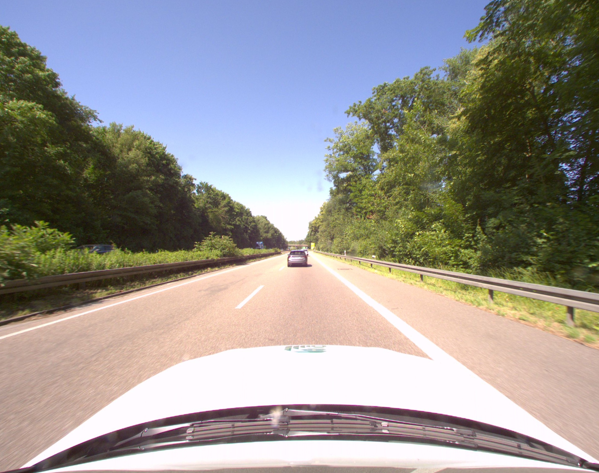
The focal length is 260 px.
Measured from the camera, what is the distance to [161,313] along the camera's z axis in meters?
6.20

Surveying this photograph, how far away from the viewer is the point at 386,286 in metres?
10.2

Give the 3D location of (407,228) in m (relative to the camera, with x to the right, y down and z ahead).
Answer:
(6.97, -0.47, 16.47)

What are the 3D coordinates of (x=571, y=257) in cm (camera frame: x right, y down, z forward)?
(734, 57, 685)

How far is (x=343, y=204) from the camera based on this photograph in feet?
155

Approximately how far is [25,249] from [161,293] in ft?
12.0

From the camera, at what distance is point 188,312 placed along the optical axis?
248 inches

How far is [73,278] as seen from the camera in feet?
25.5

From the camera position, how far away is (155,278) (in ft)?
41.8

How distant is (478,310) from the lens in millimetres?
6045

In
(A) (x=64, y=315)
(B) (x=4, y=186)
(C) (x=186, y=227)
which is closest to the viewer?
(A) (x=64, y=315)

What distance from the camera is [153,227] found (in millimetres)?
37327

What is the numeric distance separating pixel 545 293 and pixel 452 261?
735cm

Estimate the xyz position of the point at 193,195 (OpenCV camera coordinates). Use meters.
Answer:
(-21.28, -8.06, 52.30)

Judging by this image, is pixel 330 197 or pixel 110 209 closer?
pixel 110 209

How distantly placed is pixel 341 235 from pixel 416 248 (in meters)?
27.9

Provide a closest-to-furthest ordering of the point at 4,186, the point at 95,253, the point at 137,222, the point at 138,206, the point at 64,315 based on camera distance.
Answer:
the point at 64,315 < the point at 95,253 < the point at 4,186 < the point at 138,206 < the point at 137,222

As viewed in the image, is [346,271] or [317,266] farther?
[317,266]

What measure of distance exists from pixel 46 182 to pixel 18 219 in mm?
3912

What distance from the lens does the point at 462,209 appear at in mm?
13506

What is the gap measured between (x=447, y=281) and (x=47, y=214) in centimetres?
3137

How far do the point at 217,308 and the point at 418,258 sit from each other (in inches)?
468
